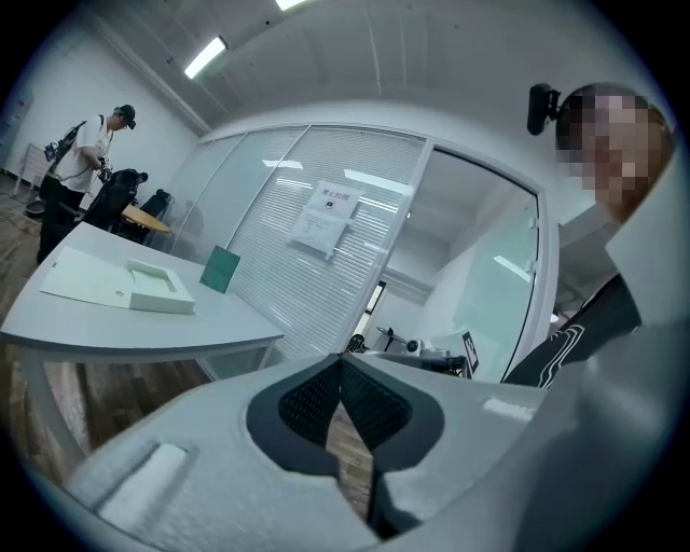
Note to self: check how much farther the spot at pixel (x=306, y=134) is from the camera than the spot at pixel (x=323, y=228).
[A] 5.4 inches
[B] 11.0 inches
[C] 2.7 inches
B
Given the spot at pixel (x=493, y=311) and the spot at pixel (x=416, y=228), return the one closer to the camera.
[A] the spot at pixel (x=416, y=228)
[B] the spot at pixel (x=493, y=311)
B
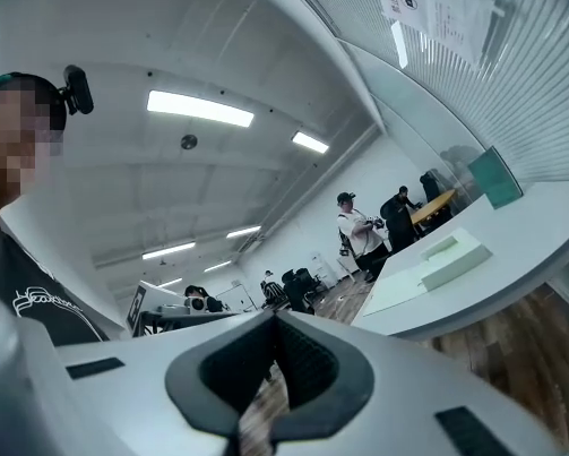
Given the spot at pixel (x=182, y=325) and the file near (x=433, y=263), return the one closer to the camera.
[A] the spot at pixel (x=182, y=325)
[B] the file near (x=433, y=263)
A
